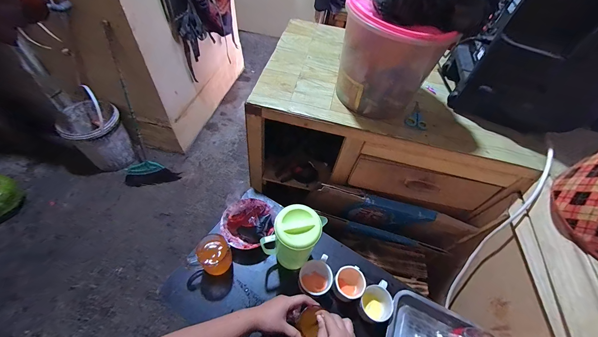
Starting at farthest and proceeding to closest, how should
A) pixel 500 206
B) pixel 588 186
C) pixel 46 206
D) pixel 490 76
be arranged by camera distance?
pixel 46 206 → pixel 500 206 → pixel 490 76 → pixel 588 186

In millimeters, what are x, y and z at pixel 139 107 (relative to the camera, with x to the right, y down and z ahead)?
(-850, -325, 1355)

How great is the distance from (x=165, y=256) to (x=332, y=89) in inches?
47.01

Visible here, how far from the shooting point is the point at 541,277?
582 mm

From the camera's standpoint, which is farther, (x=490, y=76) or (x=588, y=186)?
(x=490, y=76)

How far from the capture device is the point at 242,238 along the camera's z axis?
2.412 ft

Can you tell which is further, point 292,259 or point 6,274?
point 6,274

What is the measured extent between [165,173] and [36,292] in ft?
2.511

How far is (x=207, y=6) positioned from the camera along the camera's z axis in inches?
56.02

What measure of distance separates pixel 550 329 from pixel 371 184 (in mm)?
504

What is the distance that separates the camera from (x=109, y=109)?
1406 millimetres

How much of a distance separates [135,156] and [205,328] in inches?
55.23

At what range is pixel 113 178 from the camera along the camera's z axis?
4.861 ft

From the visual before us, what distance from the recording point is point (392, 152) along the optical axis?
693 millimetres

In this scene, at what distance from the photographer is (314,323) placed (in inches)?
21.54

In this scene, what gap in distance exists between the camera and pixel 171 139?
1.587 meters

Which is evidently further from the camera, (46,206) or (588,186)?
(46,206)

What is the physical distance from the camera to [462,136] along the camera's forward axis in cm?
67.4

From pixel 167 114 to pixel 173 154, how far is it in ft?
0.953

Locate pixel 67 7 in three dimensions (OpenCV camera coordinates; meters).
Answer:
(-0.995, -0.689, 1.092)

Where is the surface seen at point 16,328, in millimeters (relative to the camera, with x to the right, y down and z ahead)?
(-1227, 694, 1105)

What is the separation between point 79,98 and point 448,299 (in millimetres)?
1956

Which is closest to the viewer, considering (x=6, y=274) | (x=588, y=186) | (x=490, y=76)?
(x=588, y=186)
